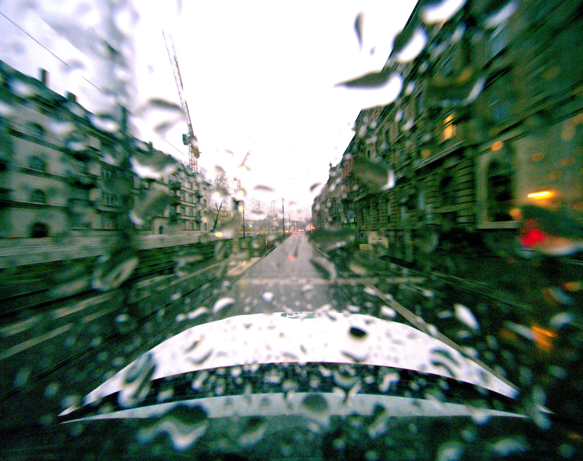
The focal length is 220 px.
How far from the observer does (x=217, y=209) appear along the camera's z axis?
67.3m

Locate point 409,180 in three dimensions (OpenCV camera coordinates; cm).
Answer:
(1040, -440, 1989)

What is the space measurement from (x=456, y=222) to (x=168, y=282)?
19209mm

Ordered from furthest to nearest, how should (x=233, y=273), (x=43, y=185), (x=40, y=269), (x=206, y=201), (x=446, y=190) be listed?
(x=206, y=201) > (x=43, y=185) > (x=446, y=190) > (x=40, y=269) > (x=233, y=273)

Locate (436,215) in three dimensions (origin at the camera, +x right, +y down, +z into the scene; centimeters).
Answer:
(1065, -101, 1644)

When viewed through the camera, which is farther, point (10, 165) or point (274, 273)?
point (10, 165)

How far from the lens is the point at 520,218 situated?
1027 cm

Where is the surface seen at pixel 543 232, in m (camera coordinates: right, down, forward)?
(9.60, 0.11, 8.46)

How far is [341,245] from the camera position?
66.4ft

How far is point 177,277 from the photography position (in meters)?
4.57

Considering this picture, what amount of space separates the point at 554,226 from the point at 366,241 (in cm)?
1220

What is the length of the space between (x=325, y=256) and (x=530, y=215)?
9.63 m

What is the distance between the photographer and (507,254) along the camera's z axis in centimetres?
1076

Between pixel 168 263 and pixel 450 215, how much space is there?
18.8 meters

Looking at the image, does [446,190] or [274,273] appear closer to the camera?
[274,273]

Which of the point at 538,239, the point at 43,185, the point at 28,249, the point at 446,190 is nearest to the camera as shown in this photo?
the point at 538,239

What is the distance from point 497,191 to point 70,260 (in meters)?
25.4

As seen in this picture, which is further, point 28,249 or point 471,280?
point 28,249

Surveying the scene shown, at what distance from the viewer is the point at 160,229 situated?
4027 centimetres

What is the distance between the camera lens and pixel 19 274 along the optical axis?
9.29 metres

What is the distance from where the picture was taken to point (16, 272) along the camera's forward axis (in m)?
9.99

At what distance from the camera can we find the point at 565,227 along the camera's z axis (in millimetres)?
8169

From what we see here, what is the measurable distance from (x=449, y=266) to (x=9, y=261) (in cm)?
2005
